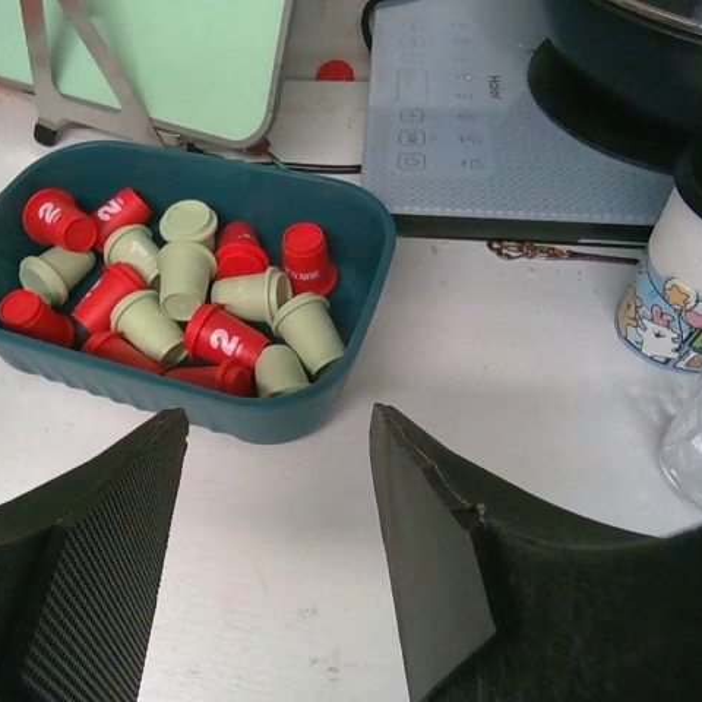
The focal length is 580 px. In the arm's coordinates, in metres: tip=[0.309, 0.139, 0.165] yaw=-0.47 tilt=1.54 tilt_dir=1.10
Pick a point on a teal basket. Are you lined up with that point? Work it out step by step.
Teal basket: at (369, 242)
Spot straight below the gripper: (298, 592)
Offset right in the picture ≈ 0.048 m
Offset up in the picture ≈ 0.181 m
Picture right, in the arm's axes = (cos(yaw), sin(yaw)) = (cos(-0.47), sin(-0.47)) = (0.892, -0.453)
Picture up, in the arm's axes = (-sin(yaw), cos(yaw)) = (0.453, 0.892)
Move = offset right · picture right + offset up · picture up = 0.048 · (0.892, -0.453) + 0.181 · (0.453, 0.892) = (0.125, 0.140) m
Target = tip + move = (0.309, 0.139) + (0.125, 0.140) = (0.434, 0.279) m
Length of the move = √(0.125² + 0.140²) = 0.188 m
Lined up (within 0.02 m)? 0.188 ≥ 0.02, so no
